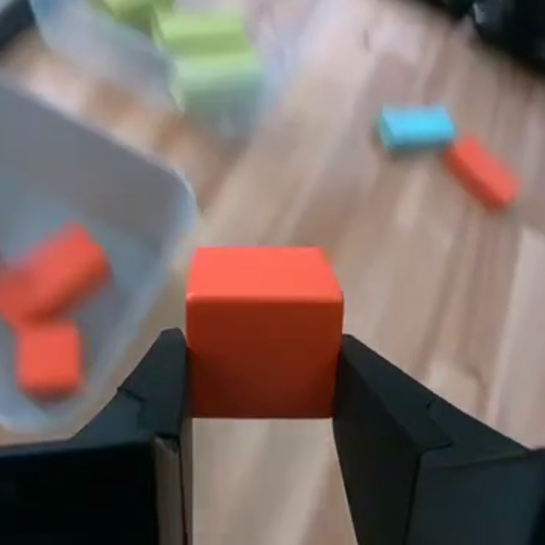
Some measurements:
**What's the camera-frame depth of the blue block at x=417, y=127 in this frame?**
approximately 38.5 centimeters

